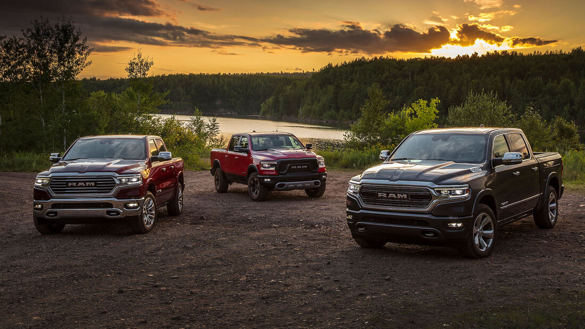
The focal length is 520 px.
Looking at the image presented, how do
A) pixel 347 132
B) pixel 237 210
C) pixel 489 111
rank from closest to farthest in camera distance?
pixel 237 210
pixel 347 132
pixel 489 111

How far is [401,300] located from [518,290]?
1427mm

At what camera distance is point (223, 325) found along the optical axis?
5.04 m

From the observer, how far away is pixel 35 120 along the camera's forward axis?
2928 cm

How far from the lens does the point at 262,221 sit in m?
11.5

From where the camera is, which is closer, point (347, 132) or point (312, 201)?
point (312, 201)

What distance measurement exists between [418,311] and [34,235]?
25.7 ft

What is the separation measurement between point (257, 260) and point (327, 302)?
7.52ft

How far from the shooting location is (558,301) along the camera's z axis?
5.62 m

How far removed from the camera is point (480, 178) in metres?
7.62

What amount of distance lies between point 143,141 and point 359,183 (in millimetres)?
5396

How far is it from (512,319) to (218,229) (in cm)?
662

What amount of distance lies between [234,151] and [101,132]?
42.4 ft

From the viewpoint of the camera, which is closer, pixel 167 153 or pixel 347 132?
pixel 167 153

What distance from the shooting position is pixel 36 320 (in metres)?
5.16

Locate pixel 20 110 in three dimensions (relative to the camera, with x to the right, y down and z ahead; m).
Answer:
(-18.03, -3.56, 34.50)

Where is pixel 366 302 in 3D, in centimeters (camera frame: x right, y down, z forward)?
(81, 151, 570)

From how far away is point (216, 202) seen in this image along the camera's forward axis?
49.3 feet

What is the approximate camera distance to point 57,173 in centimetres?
959

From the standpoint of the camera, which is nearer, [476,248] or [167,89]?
[476,248]

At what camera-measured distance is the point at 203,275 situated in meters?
6.92

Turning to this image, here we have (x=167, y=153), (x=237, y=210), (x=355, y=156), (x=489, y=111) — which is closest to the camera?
(x=167, y=153)

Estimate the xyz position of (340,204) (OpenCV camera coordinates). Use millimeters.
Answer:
(1306, 1082, 14125)
